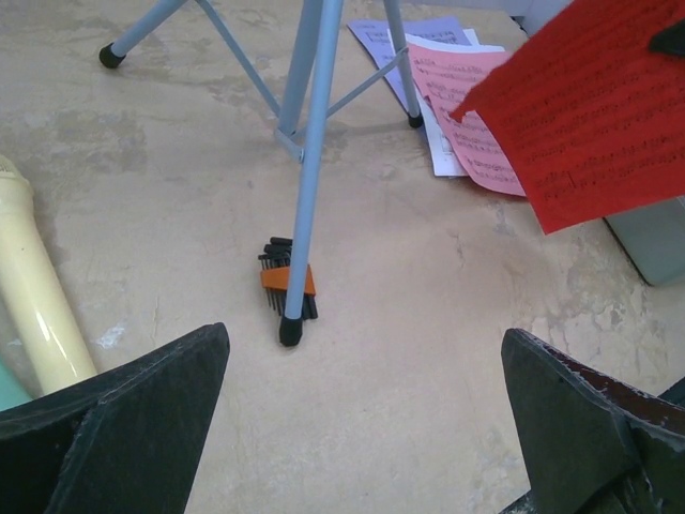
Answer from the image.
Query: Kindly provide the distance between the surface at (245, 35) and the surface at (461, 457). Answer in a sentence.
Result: The distance separating the surface at (245, 35) and the surface at (461, 457) is roughly 55.5 cm.
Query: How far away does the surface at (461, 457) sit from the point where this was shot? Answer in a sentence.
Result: The surface at (461, 457) has a depth from the camera of 38.8 cm.
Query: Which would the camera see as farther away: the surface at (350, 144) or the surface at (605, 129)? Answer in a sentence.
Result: For the surface at (350, 144) versus the surface at (605, 129), the deeper object is the surface at (350, 144).
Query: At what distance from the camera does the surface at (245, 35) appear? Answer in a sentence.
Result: Along the camera's viewing axis, the surface at (245, 35) is 60.6 cm out.
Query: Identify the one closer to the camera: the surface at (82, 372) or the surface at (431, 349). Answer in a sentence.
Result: Comparing how far the surface at (82, 372) and the surface at (431, 349) are from the camera, the nearer is the surface at (82, 372).
